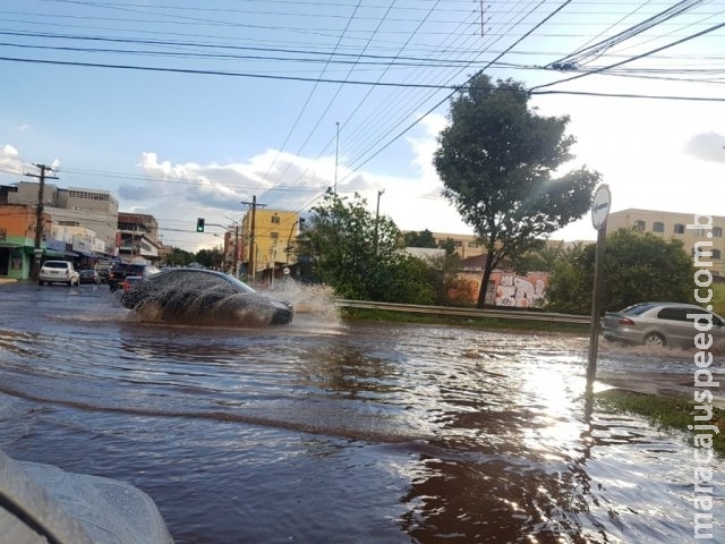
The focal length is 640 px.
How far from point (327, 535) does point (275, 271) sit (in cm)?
7049

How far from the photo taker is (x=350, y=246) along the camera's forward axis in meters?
27.0

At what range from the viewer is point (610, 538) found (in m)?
3.82

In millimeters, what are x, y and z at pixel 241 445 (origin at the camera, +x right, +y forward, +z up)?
(-988, 5262, -1423)

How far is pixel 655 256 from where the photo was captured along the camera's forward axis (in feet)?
95.6

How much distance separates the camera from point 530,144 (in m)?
27.3

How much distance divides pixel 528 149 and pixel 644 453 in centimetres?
2318

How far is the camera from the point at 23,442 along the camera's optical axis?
505 centimetres

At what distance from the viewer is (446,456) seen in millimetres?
5355

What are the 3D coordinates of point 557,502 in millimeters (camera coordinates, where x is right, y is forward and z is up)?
(1332, 4383, -1572)

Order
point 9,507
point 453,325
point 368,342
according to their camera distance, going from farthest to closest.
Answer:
point 453,325 → point 368,342 → point 9,507

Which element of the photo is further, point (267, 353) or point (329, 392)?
point (267, 353)

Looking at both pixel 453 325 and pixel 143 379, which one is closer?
pixel 143 379

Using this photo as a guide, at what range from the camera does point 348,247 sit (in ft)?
88.7

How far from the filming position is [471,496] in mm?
4434

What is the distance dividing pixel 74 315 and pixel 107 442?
42.5 ft

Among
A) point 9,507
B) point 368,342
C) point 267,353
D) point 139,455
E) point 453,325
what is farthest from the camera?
point 453,325

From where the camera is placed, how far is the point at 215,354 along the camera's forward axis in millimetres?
10766

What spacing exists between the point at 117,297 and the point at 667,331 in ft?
71.8

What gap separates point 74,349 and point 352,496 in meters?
7.60

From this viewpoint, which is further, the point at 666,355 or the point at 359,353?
the point at 666,355

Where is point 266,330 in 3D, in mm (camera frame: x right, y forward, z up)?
(-2302, 15461, -1403)

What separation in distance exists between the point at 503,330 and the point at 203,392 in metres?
17.0
